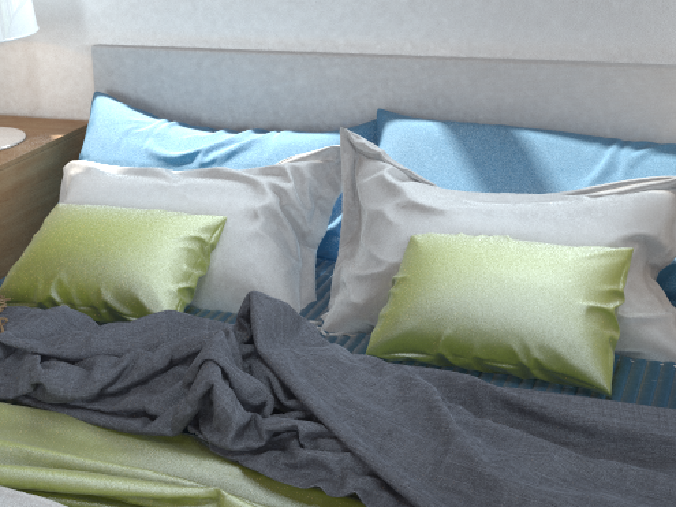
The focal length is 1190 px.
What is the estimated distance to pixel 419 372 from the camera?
214 cm

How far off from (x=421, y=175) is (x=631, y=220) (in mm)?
562

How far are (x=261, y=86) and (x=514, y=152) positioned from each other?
2.49 ft

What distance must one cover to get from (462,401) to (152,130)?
1.43 meters

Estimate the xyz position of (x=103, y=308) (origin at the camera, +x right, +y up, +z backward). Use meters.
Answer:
(-0.51, -0.12, -2.64)

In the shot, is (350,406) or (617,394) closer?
(350,406)

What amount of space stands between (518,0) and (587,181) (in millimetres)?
498

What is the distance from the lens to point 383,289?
101 inches

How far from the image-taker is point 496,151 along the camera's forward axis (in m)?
2.90

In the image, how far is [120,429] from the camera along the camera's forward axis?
208 centimetres

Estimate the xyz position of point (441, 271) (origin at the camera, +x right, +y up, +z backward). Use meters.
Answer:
(0.20, -0.03, -2.43)

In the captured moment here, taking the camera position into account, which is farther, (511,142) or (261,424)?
(511,142)

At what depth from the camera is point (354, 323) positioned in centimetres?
259

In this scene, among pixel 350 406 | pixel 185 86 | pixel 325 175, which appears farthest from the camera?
pixel 185 86

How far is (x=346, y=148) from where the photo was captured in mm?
2788

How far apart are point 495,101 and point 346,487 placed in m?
1.43

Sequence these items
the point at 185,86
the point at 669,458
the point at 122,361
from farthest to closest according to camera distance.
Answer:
the point at 185,86, the point at 122,361, the point at 669,458

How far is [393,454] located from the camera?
189 centimetres

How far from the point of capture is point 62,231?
9.00ft

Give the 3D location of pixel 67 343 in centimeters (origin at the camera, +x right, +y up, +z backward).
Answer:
(-50, -16, -226)

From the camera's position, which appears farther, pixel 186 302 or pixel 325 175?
pixel 325 175

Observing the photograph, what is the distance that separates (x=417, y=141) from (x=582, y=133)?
1.34 feet

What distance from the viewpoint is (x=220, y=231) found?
2749mm
